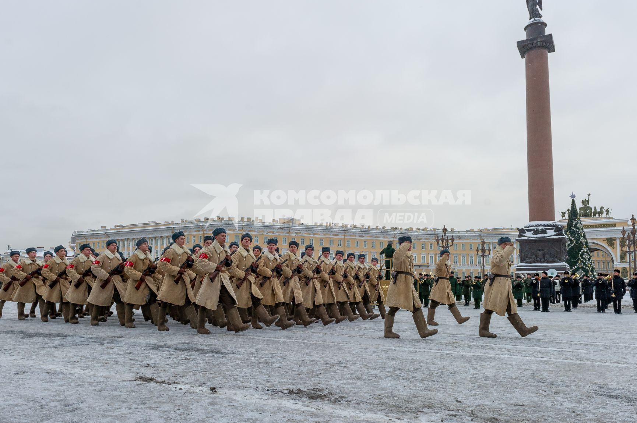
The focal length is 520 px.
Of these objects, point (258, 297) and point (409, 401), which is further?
point (258, 297)

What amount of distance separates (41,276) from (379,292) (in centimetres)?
789

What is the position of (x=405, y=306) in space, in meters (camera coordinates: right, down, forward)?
(1.38, 1.50, 8.23)

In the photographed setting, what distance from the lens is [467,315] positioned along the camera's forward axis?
17383 mm

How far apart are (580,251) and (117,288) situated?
136 feet

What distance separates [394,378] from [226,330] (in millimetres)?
5305

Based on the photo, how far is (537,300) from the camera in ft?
69.0

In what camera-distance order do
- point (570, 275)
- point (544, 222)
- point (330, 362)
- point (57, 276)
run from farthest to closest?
point (544, 222)
point (570, 275)
point (57, 276)
point (330, 362)

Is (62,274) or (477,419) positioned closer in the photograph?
(477,419)

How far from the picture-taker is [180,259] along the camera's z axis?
984cm

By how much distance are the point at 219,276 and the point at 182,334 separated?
4.06ft

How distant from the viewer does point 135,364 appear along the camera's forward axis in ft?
18.5

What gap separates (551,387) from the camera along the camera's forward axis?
4558 mm

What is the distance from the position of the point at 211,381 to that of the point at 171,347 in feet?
8.10

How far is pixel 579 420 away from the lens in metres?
3.55

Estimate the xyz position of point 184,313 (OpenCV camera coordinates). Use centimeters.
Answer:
(-294, 226, 1153)

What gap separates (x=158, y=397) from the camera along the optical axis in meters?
4.15

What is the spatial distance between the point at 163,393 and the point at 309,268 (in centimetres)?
687

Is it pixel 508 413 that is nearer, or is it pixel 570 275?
pixel 508 413

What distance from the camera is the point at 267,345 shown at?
734 cm

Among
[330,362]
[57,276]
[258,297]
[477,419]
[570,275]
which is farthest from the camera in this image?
[570,275]

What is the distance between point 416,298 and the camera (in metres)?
8.38

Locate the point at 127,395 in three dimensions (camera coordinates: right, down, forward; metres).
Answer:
(-1.51, 1.47, 4.18)
